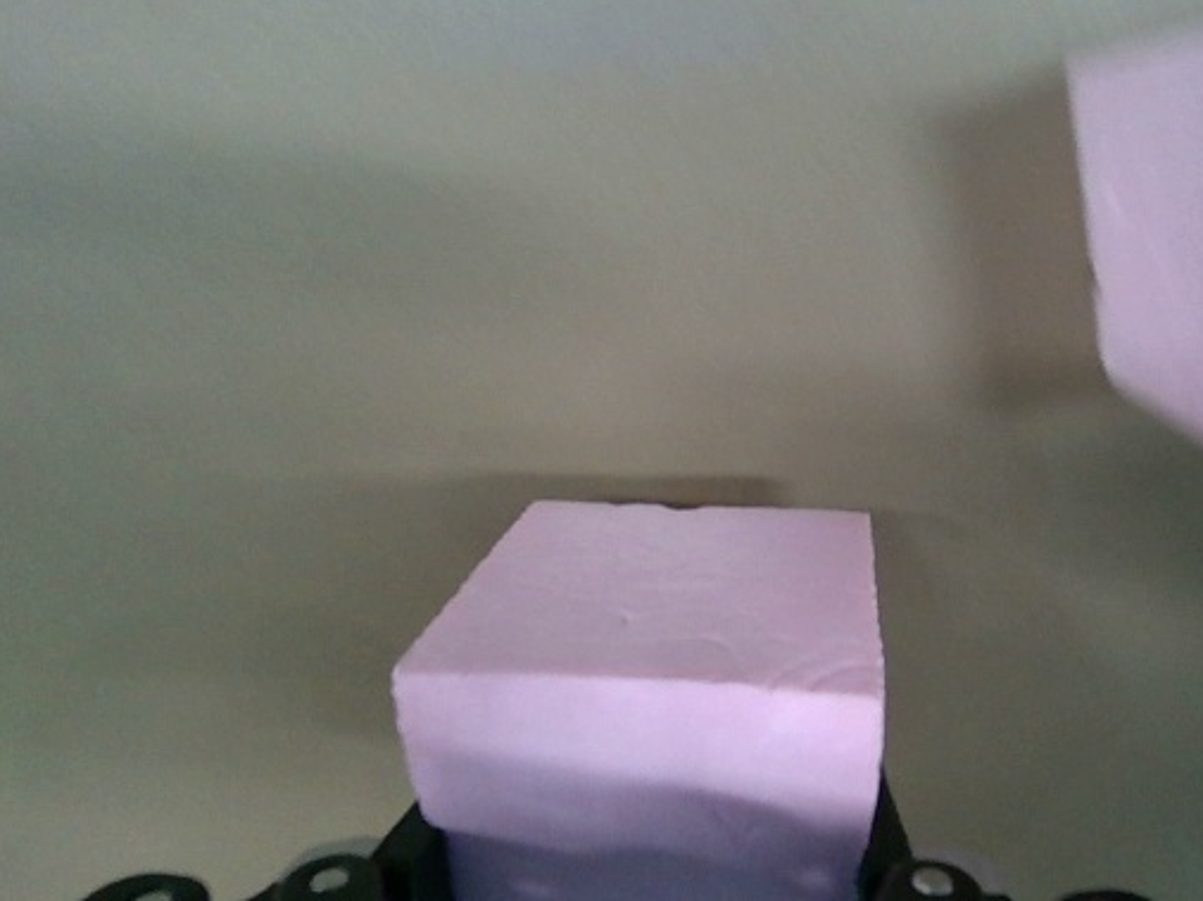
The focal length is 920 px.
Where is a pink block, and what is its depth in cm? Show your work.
Pixel: (645, 700)
Endpoints: (407, 760), (877, 776)
Size in the image = √((877 - 407)² + (776 - 760)²) = 470 px
Physical size ≈ 6.2 cm
Distance = focal length · physical size / size in the image = 920 · 6.2 / 470 = 12.1 cm
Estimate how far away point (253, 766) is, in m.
0.218
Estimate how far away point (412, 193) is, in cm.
17.2
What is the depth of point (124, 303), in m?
0.179
